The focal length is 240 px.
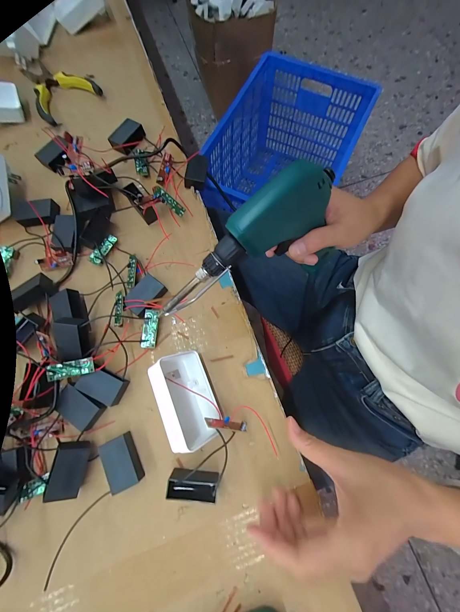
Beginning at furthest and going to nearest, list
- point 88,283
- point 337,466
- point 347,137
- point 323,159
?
point 323,159, point 347,137, point 88,283, point 337,466

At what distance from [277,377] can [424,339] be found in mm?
400

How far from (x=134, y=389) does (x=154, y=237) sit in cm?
20.0

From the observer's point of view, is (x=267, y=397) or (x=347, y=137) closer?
(x=267, y=397)

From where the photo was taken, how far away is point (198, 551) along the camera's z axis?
0.786 feet

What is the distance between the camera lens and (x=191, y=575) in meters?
0.23

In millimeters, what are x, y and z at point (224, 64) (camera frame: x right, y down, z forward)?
(-24, -1140, 1149)

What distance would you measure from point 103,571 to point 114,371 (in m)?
0.19

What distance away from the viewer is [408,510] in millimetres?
192

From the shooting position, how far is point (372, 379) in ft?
1.08

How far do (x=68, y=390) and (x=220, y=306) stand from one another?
0.19 metres

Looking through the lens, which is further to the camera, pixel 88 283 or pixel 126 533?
pixel 88 283

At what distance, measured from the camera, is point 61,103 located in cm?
39.7

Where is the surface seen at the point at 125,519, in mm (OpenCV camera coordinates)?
(-107, 218, 249)

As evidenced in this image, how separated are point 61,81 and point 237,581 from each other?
715 millimetres

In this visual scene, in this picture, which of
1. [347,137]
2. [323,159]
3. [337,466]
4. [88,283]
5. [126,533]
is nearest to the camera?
[337,466]

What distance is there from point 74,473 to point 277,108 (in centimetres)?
141.0

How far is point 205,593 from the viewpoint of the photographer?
0.23 metres

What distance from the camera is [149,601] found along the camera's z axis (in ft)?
0.76

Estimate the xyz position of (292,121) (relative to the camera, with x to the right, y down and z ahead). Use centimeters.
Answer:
(29.1, -85.7, 113.4)

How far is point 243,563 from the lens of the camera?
0.776 ft

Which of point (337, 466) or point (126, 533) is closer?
point (337, 466)

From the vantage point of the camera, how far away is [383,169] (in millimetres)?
1258
